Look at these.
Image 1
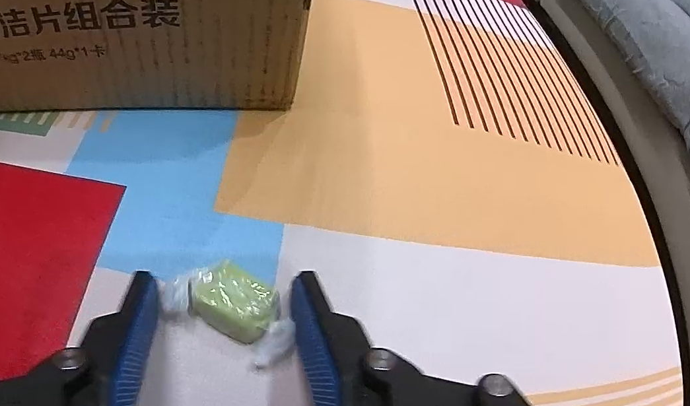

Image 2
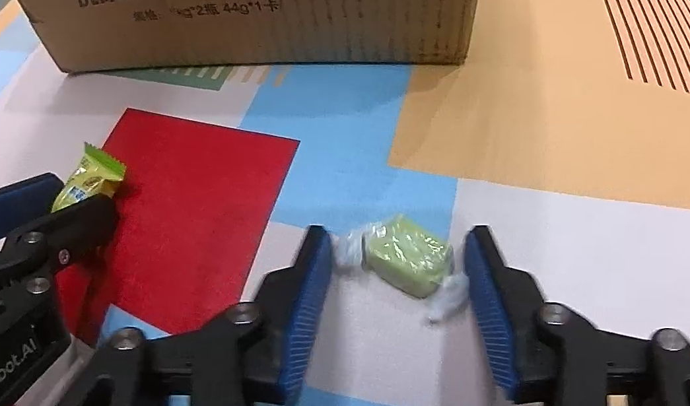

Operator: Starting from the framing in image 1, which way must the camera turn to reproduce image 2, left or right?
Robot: left
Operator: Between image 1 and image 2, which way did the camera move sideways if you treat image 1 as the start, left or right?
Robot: left
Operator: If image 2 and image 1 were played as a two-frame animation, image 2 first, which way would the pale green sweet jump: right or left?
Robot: left
